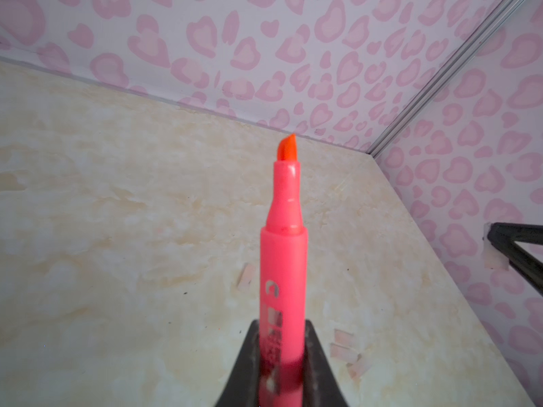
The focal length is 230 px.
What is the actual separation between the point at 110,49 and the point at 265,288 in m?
0.527

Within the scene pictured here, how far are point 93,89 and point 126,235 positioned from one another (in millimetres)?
280

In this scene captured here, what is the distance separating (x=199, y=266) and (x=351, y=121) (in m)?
0.620

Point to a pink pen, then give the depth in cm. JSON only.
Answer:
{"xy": [283, 253], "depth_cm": 6.6}

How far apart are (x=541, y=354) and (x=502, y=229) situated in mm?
590

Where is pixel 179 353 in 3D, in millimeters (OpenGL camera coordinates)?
(-98, -151, -248)

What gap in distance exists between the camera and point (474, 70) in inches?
23.69

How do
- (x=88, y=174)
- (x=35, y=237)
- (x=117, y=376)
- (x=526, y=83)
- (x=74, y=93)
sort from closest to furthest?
(x=117, y=376), (x=35, y=237), (x=88, y=174), (x=74, y=93), (x=526, y=83)

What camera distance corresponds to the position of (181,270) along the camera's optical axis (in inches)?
11.75

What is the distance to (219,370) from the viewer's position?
0.255 metres

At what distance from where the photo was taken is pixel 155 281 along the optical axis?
0.278 metres

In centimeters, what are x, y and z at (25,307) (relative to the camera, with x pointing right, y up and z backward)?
(-22.7, -9.0, -21.9)

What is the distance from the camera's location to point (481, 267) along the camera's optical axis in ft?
1.893

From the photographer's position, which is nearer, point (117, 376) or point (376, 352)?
point (117, 376)

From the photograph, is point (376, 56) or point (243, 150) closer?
point (243, 150)

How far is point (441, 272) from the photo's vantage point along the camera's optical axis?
0.573m

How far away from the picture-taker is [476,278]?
58.4 cm

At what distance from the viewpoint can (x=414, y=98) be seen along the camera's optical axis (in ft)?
2.307
